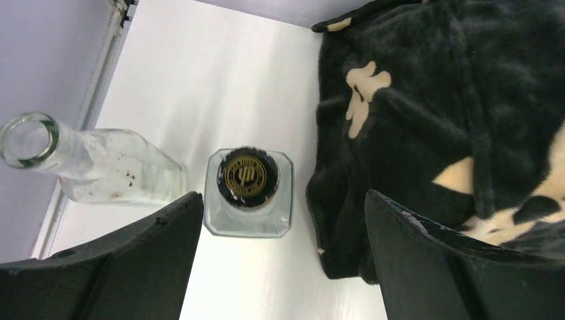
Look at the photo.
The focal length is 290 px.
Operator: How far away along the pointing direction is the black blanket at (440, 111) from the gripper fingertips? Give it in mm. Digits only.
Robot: 108
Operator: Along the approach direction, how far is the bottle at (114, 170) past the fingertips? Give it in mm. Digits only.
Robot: 38
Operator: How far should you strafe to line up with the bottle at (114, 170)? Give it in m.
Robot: 0.114 to the left
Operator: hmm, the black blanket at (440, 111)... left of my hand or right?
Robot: right
